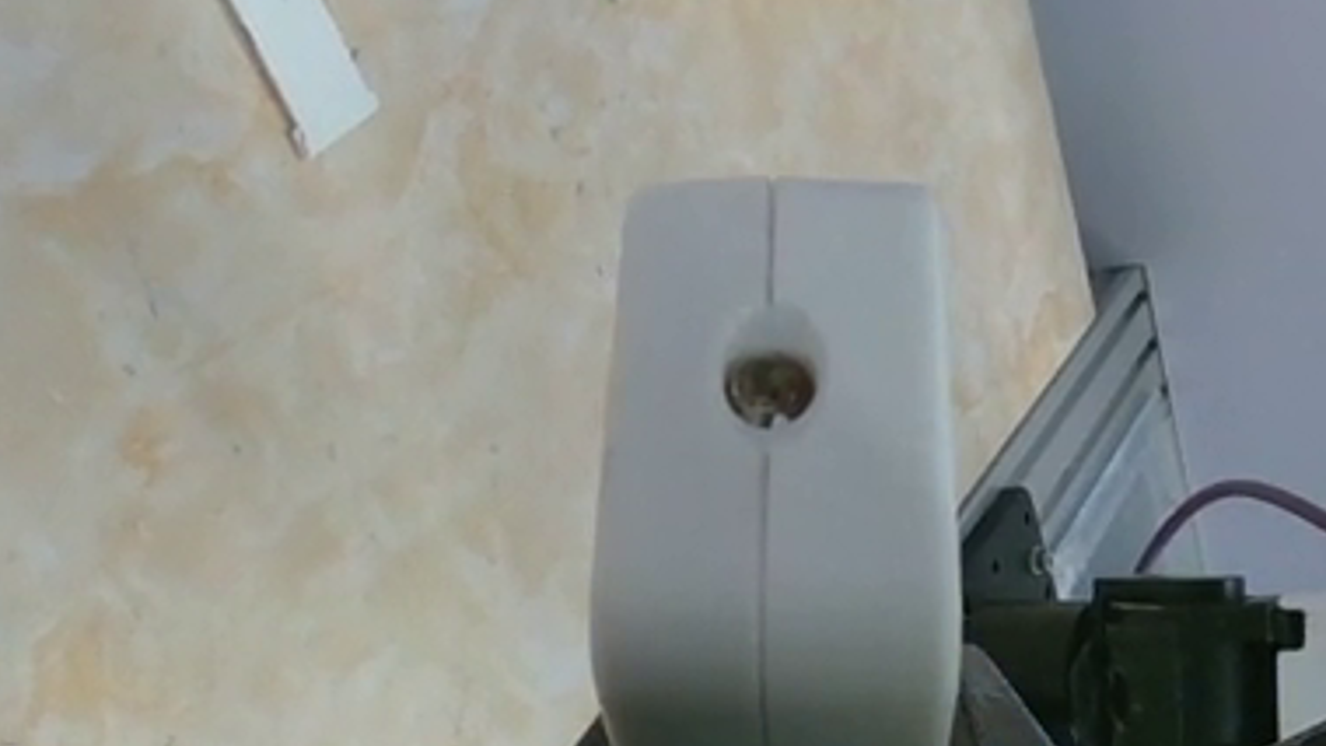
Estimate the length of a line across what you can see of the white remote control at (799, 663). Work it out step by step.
True span ≈ 2.1 cm
Endpoints: (593, 663), (956, 663)
Span in the image = 956 − 593 = 363 px
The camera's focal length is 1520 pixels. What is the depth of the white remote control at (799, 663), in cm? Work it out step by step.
Distance = focal length × true span / span in the image = 1520 × 2.1 / 363 = 8.8 cm
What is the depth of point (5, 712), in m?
0.287
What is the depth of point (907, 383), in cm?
8.9
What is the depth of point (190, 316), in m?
0.324
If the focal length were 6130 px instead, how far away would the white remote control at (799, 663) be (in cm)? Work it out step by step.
Distance = focal length × true span / span in the image = 6130 × 2.1 / 363 = 35.5 cm
